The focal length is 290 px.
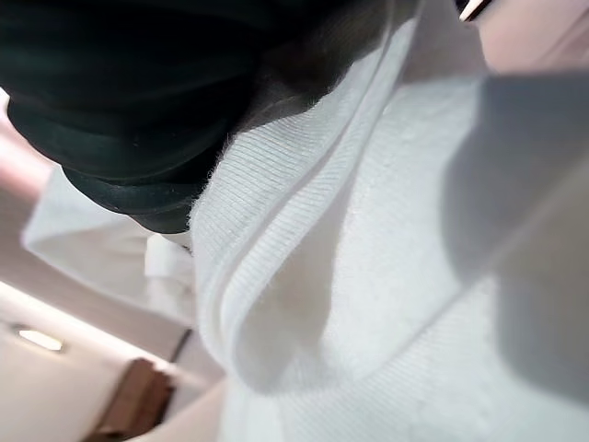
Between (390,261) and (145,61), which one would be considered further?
(390,261)

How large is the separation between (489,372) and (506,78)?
2.71 inches

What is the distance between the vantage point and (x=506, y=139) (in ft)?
0.228

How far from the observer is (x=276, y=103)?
6.4cm

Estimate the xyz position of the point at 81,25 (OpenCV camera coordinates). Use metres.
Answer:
(-0.034, -0.035, 0.049)

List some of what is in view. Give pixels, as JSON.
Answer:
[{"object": "ribbed white cloth", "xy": [367, 277]}]

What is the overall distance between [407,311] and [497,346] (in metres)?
0.021

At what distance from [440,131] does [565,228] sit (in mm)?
38

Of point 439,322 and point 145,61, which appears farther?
point 439,322

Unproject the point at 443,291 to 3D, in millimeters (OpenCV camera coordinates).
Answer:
(40, 14, 74)

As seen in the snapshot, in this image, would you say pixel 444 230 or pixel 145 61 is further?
pixel 444 230

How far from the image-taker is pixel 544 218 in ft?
0.235

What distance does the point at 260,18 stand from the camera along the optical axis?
6.2 centimetres

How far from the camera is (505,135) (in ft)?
0.227

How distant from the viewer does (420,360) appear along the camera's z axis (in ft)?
0.250

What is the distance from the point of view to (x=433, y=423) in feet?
0.254

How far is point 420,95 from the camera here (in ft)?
0.233
